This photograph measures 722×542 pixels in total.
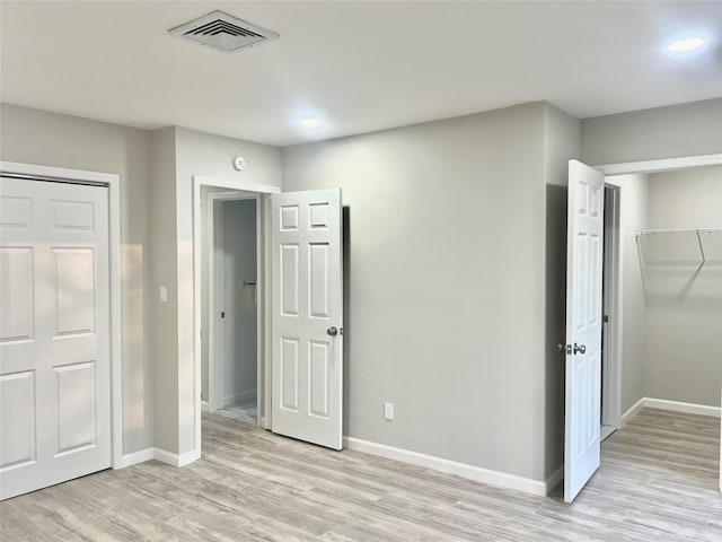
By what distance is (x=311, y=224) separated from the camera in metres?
4.47

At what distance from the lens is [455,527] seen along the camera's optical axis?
309 centimetres

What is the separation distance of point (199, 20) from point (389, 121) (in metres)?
1.94

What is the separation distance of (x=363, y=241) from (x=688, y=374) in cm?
352

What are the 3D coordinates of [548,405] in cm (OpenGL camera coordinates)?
(121, -87, -358)

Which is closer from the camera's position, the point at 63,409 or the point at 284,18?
the point at 284,18

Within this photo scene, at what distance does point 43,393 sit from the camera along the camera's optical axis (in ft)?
11.9

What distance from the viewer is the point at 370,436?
14.3ft

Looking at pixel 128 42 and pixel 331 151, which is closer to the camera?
pixel 128 42

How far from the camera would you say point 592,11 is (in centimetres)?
219

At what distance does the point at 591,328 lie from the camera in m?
3.73

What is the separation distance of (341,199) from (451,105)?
3.82 feet

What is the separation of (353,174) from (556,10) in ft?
7.94

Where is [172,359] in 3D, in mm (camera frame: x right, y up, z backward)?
(-1400, -656, -4113)

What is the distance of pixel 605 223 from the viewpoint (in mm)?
4742

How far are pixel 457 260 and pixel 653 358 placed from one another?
117 inches

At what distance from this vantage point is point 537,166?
3520mm

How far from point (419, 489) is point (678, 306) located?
3437 millimetres

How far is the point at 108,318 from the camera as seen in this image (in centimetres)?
397

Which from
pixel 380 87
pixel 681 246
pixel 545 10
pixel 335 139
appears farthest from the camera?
pixel 681 246

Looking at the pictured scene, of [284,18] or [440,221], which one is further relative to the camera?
[440,221]

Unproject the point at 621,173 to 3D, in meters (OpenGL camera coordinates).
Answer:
(1.81, 0.68, -3.86)

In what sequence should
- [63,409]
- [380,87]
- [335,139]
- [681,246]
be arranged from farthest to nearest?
[681,246] > [335,139] > [63,409] > [380,87]
